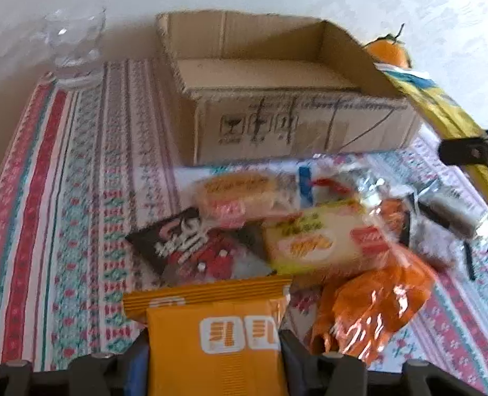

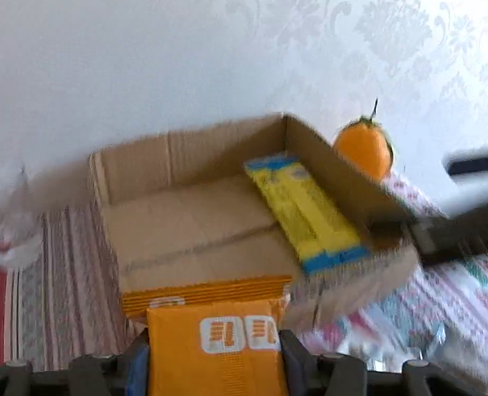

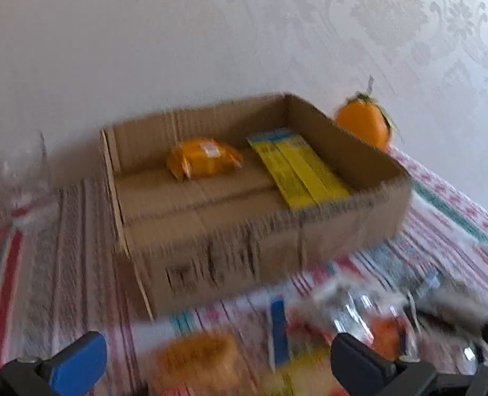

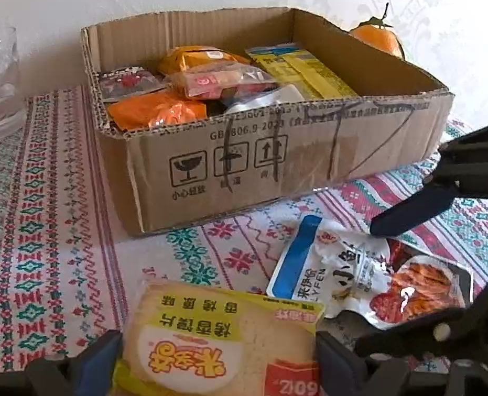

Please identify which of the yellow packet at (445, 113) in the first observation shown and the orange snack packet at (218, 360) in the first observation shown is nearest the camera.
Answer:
orange snack packet
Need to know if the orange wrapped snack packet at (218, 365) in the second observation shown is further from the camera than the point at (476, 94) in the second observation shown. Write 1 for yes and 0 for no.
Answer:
0
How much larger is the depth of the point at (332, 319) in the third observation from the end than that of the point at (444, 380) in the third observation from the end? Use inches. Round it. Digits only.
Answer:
9
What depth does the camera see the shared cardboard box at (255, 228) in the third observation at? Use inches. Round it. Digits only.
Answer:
11
